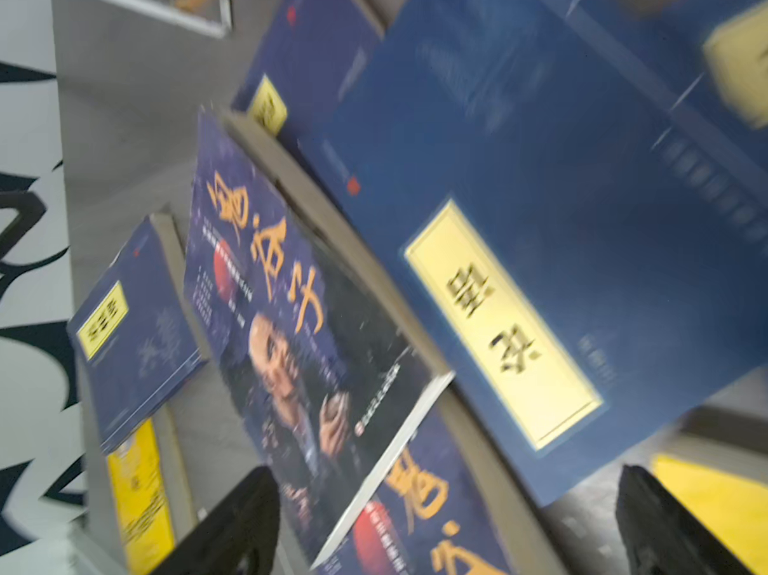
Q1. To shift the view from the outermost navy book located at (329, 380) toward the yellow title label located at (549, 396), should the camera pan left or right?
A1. right

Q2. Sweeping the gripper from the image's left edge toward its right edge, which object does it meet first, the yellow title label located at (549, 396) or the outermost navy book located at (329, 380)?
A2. the outermost navy book

